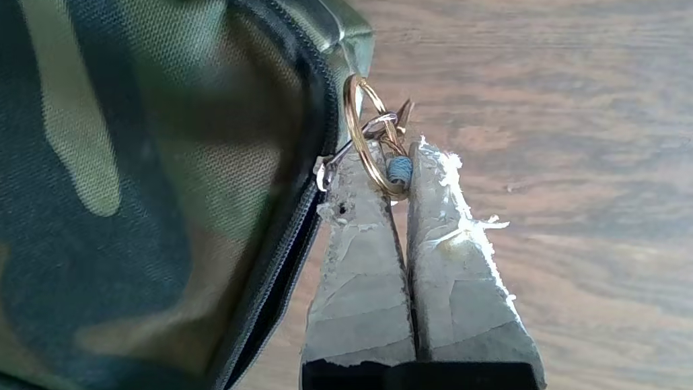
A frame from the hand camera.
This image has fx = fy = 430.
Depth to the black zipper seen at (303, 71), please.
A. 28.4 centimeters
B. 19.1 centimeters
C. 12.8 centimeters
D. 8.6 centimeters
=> C
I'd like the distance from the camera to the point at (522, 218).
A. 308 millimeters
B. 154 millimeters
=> A
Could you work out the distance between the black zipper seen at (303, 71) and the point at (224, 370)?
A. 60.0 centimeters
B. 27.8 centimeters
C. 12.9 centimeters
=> C
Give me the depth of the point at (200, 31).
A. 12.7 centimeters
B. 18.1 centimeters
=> A
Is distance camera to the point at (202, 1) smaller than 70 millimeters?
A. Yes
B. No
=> B
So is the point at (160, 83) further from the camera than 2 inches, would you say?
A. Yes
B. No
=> A
